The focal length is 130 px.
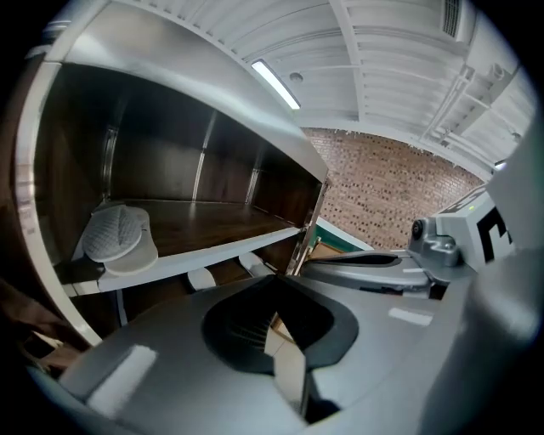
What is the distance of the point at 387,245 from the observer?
5.791 feet

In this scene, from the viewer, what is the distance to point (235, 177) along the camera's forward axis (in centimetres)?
68.9

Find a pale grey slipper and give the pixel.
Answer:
[119, 239]

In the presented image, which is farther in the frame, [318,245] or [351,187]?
[351,187]

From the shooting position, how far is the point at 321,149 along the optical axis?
7.851 ft

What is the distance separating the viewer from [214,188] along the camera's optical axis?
0.61m

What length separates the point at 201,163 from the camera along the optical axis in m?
0.51

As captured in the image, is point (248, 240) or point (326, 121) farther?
point (326, 121)

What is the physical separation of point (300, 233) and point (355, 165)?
2219 mm

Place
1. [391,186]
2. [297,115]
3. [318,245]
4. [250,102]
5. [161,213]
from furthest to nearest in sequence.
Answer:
[297,115] > [391,186] > [318,245] > [161,213] > [250,102]

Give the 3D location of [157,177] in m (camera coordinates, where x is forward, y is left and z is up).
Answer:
(0.385, 0.441, 0.137)

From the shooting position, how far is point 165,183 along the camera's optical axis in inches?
16.39

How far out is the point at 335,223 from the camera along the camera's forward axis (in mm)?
2290

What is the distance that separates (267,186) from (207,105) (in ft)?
2.13

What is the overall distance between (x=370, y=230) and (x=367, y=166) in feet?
3.76

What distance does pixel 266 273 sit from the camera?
60.1cm

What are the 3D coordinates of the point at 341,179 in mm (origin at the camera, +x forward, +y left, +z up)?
(2210, -1290, 642)

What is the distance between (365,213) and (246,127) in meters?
2.48
